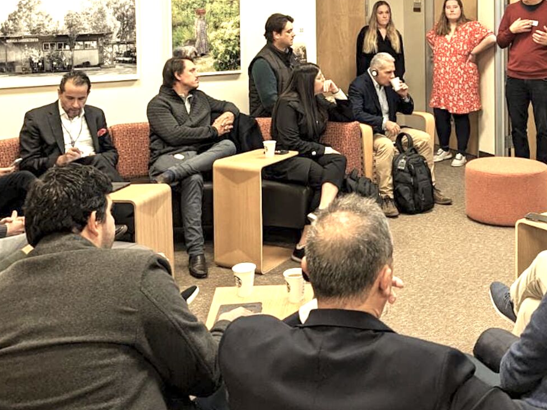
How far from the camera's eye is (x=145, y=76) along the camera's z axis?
281 inches

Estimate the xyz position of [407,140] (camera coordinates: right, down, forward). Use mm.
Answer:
(1038, -498, 7543)

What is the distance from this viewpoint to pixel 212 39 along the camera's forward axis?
7.38m

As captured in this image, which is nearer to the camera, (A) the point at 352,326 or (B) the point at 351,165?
(A) the point at 352,326

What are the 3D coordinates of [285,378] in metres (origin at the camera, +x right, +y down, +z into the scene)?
(0.03, 0.36, 2.04)

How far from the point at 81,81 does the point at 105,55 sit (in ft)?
3.01

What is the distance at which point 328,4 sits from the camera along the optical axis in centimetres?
944

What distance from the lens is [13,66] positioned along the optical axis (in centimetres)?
666

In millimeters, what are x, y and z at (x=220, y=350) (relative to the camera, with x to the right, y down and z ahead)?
(-114, 317, 2171)

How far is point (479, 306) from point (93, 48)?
11.0 feet

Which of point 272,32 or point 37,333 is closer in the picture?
point 37,333

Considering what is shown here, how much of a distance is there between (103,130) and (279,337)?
4437mm

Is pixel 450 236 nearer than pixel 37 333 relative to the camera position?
No

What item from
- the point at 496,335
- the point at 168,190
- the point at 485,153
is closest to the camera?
the point at 496,335

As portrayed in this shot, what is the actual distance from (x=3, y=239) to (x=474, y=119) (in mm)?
5875

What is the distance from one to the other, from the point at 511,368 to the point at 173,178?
13.4 feet

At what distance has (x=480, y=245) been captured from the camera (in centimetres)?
638

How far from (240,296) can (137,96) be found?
140 inches

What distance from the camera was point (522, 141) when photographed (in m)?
8.11

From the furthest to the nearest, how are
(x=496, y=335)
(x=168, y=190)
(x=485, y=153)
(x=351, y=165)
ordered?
(x=485, y=153)
(x=351, y=165)
(x=168, y=190)
(x=496, y=335)

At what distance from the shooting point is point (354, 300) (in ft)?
7.11

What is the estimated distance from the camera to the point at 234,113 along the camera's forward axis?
683cm

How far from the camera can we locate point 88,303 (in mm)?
2387
